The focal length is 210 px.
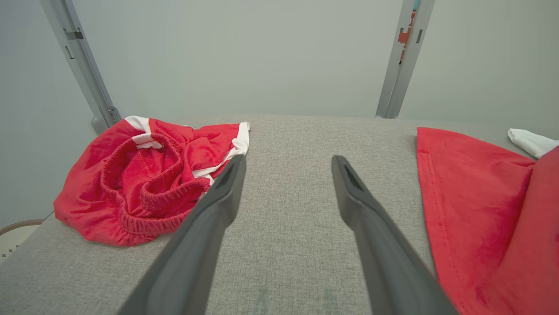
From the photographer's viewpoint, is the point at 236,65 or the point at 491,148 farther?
the point at 236,65

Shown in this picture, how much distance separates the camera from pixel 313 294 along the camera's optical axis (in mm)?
158

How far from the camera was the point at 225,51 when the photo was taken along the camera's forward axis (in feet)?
2.13

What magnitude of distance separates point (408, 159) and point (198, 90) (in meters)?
0.67

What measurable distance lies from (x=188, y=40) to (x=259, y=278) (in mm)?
695

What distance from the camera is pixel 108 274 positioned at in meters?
0.17

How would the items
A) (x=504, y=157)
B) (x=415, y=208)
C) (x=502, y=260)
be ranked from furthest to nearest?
(x=504, y=157), (x=415, y=208), (x=502, y=260)

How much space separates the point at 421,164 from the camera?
0.892 feet

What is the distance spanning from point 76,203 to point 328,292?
250 mm

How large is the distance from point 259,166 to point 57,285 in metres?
0.22

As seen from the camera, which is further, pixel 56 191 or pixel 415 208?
pixel 56 191

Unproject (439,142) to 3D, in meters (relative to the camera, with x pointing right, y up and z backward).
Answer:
(0.223, 0.012, -0.292)

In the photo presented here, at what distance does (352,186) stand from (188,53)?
28.84 inches

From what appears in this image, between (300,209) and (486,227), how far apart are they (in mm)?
174

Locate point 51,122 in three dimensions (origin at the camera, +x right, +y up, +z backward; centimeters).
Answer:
(-62.0, 7.8, -55.2)

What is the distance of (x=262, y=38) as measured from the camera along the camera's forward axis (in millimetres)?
620

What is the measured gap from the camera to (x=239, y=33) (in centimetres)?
61.9

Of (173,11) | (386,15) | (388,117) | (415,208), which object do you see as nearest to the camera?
(415,208)

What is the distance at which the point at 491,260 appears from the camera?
166mm

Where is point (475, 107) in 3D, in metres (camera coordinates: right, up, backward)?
(0.630, 0.138, -0.661)

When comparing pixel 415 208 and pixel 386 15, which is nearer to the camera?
pixel 415 208

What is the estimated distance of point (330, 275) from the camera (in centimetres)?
16.8

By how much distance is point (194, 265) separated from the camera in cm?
6.1
